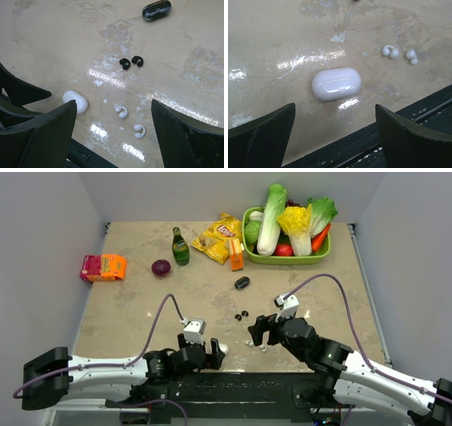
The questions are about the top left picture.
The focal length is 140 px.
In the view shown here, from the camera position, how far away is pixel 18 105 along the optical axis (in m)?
0.297

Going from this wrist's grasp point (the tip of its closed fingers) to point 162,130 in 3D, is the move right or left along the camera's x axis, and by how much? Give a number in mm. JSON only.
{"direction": "right", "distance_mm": 41}

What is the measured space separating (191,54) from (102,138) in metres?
0.259

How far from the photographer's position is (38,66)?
0.390 meters

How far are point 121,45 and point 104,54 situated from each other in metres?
0.048

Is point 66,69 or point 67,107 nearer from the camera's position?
point 67,107

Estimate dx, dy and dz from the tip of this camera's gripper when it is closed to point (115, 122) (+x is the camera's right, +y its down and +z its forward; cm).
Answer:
(0.3, 6.0, 14.5)

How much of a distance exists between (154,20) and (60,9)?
295 millimetres

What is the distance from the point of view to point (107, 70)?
331mm

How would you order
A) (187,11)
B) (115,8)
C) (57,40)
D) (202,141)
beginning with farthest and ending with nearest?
(57,40)
(115,8)
(187,11)
(202,141)

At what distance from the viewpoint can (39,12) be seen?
44.7 cm

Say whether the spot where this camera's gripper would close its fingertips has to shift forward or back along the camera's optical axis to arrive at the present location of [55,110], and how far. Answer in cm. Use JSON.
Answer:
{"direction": "back", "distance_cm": 4.1}

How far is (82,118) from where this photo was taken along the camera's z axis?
1.037 ft

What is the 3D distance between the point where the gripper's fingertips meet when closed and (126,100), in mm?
154

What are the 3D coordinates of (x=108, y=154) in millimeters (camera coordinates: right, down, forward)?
(-14, 142, 282)

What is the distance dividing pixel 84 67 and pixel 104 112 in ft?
0.421

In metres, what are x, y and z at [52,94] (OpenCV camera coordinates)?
(-0.160, 0.021, 0.354)

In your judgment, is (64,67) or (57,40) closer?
(64,67)

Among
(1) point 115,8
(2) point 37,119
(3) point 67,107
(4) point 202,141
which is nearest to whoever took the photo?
(4) point 202,141

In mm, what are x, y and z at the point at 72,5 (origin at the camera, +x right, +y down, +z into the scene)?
(-128, -246, 415)

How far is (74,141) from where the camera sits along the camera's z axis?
30.9 cm

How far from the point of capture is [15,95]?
0.283m

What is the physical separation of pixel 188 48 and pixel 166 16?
97mm

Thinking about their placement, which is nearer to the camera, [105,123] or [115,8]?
[105,123]

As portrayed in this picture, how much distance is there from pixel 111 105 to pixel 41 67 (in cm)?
23.6

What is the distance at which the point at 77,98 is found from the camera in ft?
1.011

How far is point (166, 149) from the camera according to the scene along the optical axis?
0.103m
